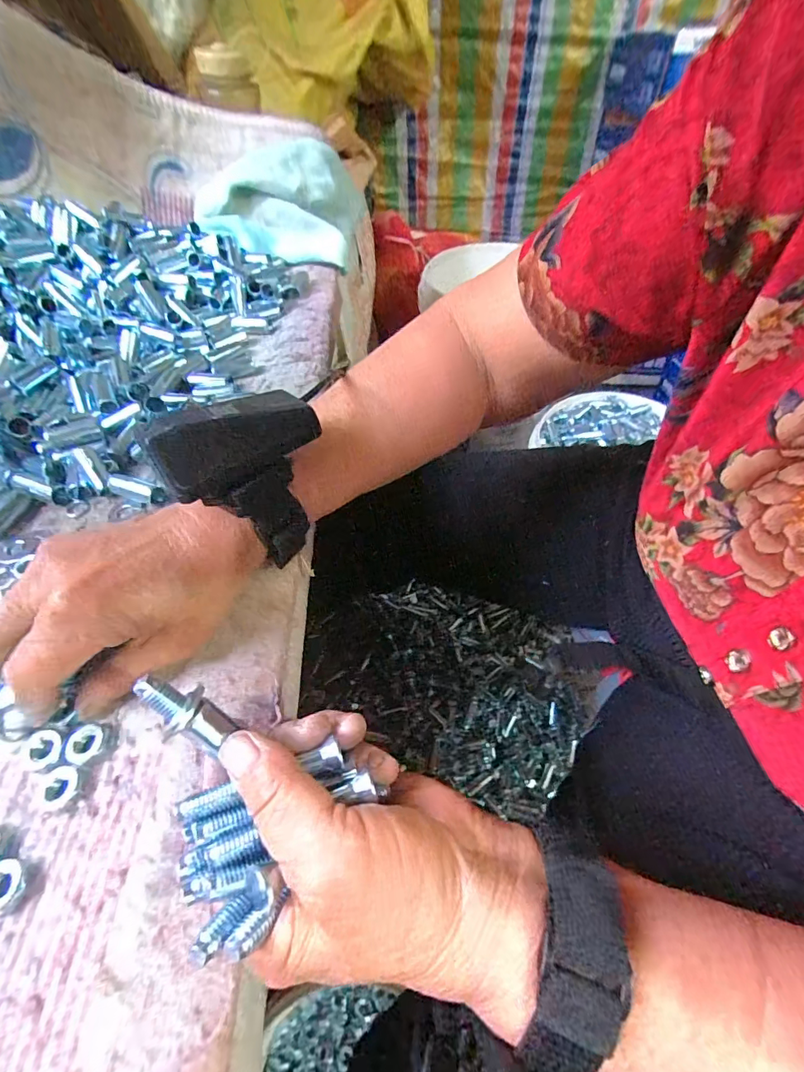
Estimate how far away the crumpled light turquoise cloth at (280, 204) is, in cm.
50.8
